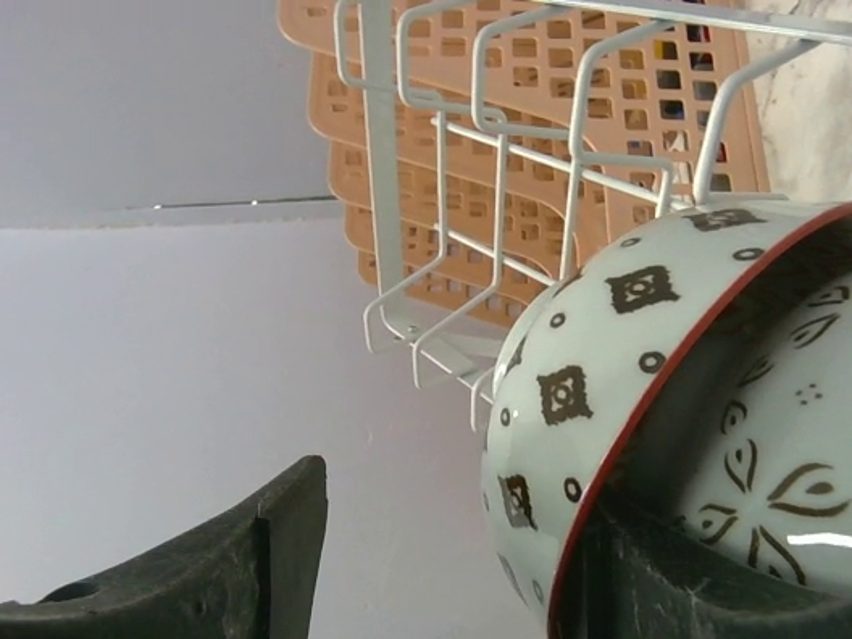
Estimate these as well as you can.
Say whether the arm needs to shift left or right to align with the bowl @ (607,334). right
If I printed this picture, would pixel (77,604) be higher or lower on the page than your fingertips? lower
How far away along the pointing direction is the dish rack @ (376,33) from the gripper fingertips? about 18.6 centimetres
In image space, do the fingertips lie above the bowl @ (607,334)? nope
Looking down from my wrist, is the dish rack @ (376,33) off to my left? yep
